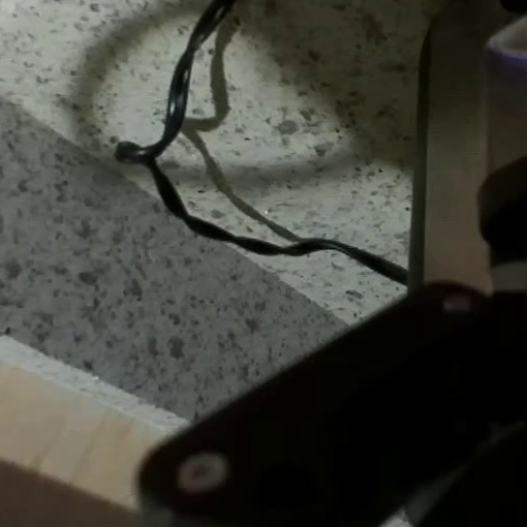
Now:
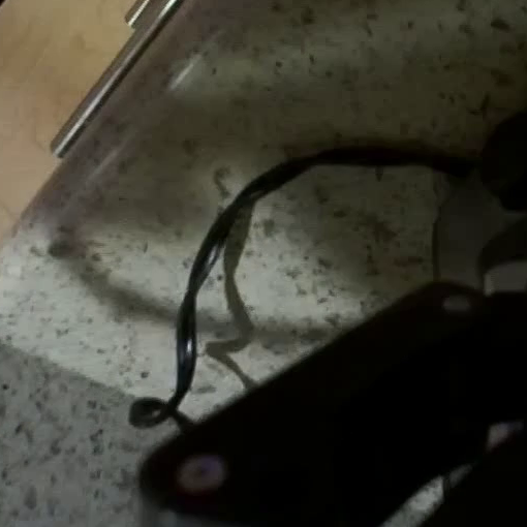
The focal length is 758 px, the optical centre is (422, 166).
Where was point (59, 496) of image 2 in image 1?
[24, 228]
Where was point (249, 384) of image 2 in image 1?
[212, 167]
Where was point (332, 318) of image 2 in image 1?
[305, 113]
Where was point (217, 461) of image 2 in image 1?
on the gripper
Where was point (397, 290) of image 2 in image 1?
[373, 96]
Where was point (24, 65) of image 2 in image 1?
out of view
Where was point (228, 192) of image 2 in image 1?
out of view
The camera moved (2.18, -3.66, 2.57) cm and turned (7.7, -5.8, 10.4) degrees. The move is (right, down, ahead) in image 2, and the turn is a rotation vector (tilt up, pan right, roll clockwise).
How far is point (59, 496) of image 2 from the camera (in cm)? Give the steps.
Same point in image 1: (24, 228)
Lens distortion: small
With the camera's turn undone = (24, 228) rotated by (-7.7, 5.8, -10.4) degrees = (134, 390)
Disparity in y = 390 − 496 = -106 px
Pixels from centre = 390 − 166 = 224 px
Depth = (focal length × move down − pixels from centre × move ahead) / disparity = (758 × (-3.66) − 224 × 2.57) / (-106) = (-2774.28 − 575.68) / (-106) = -3349.96 / (-106) = 31.6 cm
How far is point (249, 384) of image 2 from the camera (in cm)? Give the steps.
Same point in image 1: (212, 167)
Lens distortion: small
With the camera's turn undone = (212, 167) rotated by (-7.7, 5.8, -10.4) degrees = (303, 299)
Disparity in y = 299 − 384 = -85 px
Pixels from centre = 299 − 166 = 133 px
Depth = (focal length × move down − pixels from centre × move ahead) / disparity = (758 × (-3.66) − 133 × 2.57) / (-85) = (-2774.28 − 341.81) / (-85) = -3116.09 / (-85) = 36.7 cm
